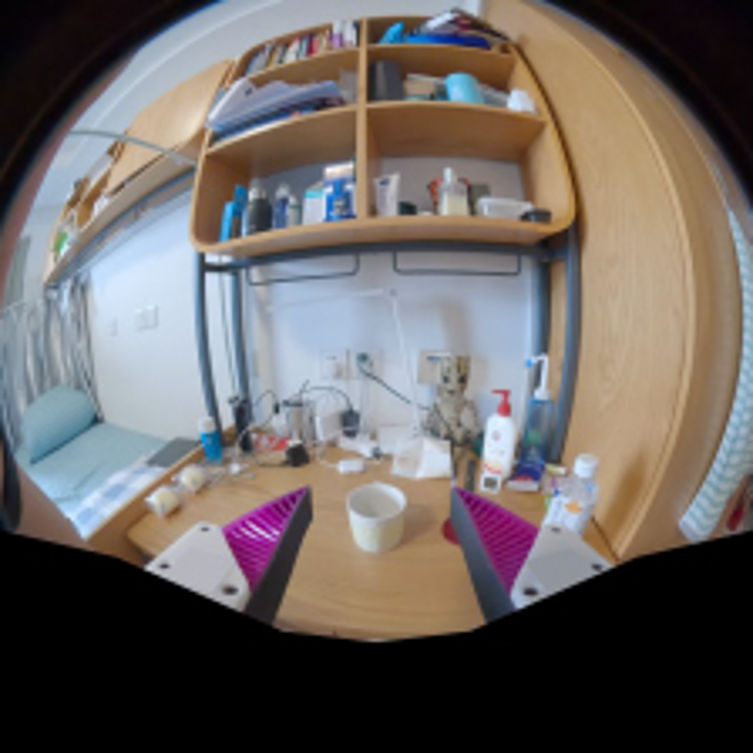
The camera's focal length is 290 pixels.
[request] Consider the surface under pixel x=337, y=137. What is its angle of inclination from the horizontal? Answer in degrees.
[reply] 1
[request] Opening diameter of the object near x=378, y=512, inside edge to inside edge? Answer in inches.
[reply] 3.3
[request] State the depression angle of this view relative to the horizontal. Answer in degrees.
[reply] 15
